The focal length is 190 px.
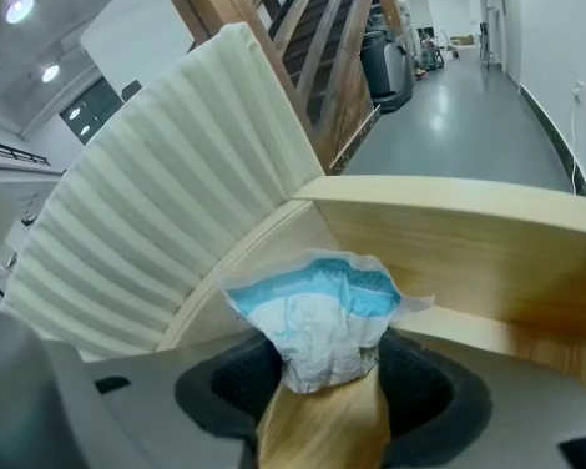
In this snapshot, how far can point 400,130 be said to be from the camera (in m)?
1.12

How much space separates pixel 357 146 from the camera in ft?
3.96

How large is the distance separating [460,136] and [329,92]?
0.86 m

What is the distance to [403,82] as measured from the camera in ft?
3.95

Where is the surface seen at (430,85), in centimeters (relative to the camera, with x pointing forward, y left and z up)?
(139.4, -142.5, 168.5)

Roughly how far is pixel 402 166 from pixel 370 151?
0.29 meters

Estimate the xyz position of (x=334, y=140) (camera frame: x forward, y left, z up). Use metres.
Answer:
(1.042, -0.235, 0.569)

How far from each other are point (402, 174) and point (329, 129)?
1.598 feet

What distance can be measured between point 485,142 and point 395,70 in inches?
38.62

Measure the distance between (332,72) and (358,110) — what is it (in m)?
0.36

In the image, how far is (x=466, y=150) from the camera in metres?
0.73

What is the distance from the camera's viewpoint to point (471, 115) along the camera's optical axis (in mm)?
859

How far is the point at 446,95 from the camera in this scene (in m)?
1.15

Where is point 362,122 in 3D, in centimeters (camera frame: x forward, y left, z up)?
(121.0, -48.4, 83.7)

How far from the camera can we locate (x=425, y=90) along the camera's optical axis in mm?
1359

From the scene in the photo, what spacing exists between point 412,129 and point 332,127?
2.054ft

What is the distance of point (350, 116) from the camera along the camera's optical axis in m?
1.09

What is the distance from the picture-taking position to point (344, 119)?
1.06 metres
